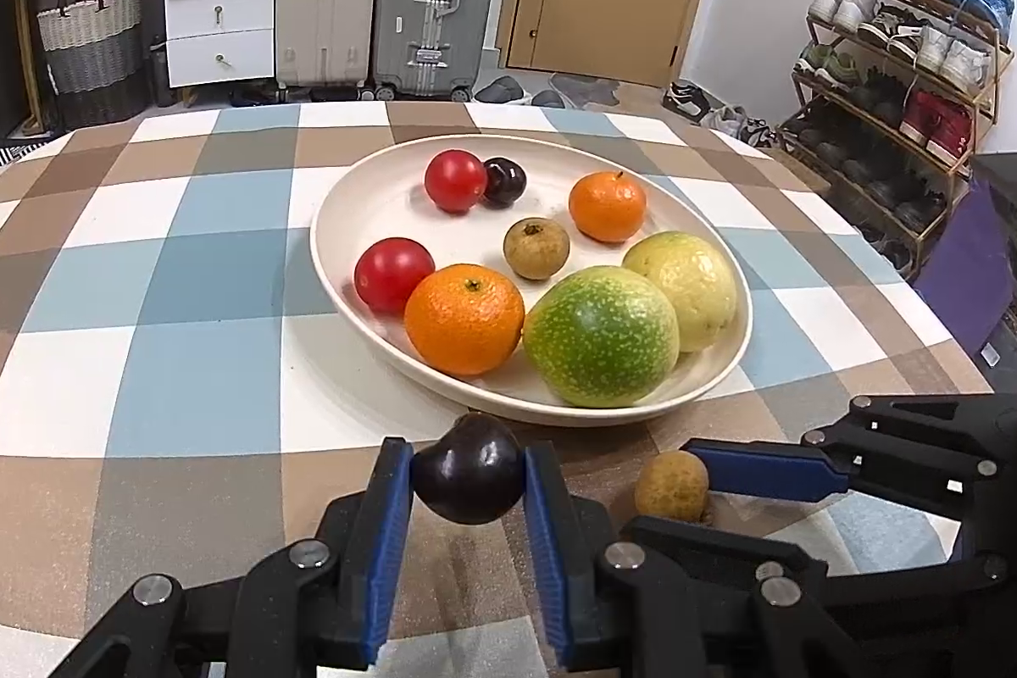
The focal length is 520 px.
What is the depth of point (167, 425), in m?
0.197
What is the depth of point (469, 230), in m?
0.326
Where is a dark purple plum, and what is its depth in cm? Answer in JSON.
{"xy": [467, 480], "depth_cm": 11.2}
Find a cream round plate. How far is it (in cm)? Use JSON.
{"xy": [347, 264], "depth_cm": 27.1}
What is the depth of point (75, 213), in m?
0.299
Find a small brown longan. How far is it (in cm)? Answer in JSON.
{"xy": [670, 486], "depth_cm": 17.9}
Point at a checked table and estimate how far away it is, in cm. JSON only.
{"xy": [58, 332], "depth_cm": 22.1}
